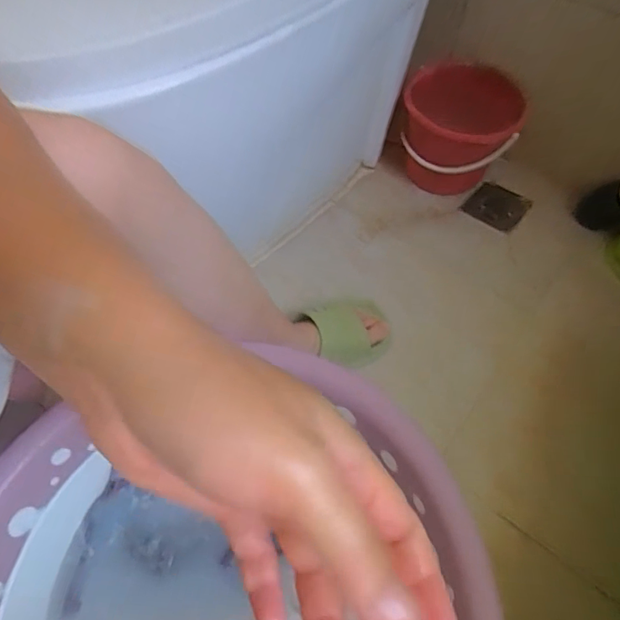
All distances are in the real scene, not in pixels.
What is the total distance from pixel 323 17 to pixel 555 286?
0.580 metres

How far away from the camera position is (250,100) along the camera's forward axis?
22.94 inches

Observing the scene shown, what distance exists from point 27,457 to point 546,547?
2.025 ft

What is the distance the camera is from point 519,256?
0.788 meters

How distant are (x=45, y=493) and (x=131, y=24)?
1.695 ft

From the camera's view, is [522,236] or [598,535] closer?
[598,535]

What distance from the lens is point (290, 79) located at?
0.537 metres

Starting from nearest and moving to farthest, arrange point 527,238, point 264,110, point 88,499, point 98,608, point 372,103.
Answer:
1. point 98,608
2. point 88,499
3. point 264,110
4. point 372,103
5. point 527,238

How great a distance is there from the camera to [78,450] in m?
0.471

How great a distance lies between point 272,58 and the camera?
500mm

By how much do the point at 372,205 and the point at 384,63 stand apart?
24.5 centimetres

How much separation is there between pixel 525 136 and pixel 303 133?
0.550m

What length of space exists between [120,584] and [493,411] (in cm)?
53.5

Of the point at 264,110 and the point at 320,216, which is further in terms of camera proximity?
the point at 320,216

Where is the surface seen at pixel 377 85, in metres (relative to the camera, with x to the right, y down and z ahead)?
(0.106, -0.350, 0.669)

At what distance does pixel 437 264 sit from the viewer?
79.0cm

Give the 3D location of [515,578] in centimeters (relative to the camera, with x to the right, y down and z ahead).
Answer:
(26.4, 34.5, 55.1)

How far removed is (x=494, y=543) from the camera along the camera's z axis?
57.3cm

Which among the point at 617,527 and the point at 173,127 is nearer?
the point at 617,527

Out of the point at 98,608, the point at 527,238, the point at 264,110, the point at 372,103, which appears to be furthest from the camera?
the point at 527,238

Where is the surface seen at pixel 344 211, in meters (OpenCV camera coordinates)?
(0.065, -0.185, 0.805)

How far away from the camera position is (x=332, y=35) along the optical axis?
1.540 feet

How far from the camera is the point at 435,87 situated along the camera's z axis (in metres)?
0.773
